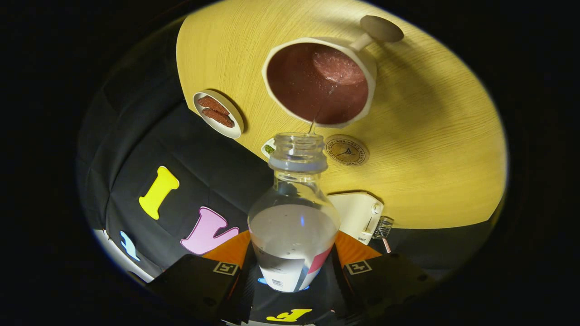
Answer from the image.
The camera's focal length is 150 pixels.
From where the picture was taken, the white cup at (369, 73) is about 60 millimeters away.
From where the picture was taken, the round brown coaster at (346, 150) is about 290 millimeters away.
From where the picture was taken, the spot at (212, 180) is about 611 millimeters away.
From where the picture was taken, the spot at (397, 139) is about 198 millimeters away.
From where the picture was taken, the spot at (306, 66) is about 134 millimeters away.
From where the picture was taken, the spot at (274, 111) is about 296 millimeters away.
